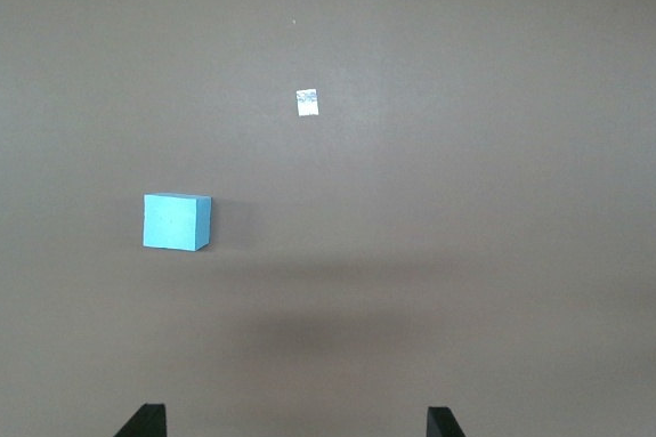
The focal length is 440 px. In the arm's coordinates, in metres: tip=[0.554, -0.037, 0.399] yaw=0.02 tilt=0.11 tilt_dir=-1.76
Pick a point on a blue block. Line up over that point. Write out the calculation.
Blue block: pixel (177, 223)
Where the gripper would land: (325, 234)
Offset right in the image ≈ -0.168 m
Offset up in the image ≈ 0.024 m
Image right, in the arm's axes = (cos(yaw), sin(yaw)) = (cos(0.02), sin(0.02)) = (1.000, 0.020)
Image up, in the arm's axes = (-sin(yaw), cos(yaw)) = (-0.020, 1.000)
Move = offset right × image right + offset up × image up = -0.168 × (1.000, 0.020) + 0.024 × (-0.020, 1.000) = (-0.168, 0.021) m
Goal = tip + move = (0.554, -0.037) + (-0.168, 0.021) = (0.386, -0.016) m
Distance to move = √((-0.168)² + 0.021²) = 0.169 m
Lined up to begin with (within 0.02 m)? 0.169 ≥ 0.02, so no
